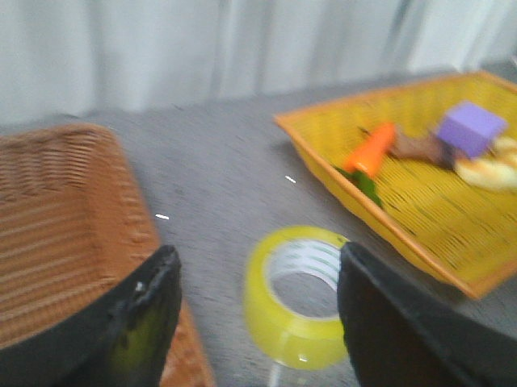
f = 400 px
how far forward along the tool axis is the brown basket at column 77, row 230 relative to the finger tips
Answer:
around 23.7cm
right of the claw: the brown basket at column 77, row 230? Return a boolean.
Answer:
false
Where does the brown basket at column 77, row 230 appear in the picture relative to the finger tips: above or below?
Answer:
above
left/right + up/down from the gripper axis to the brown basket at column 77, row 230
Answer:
left: 16.5cm and down: 10.5cm
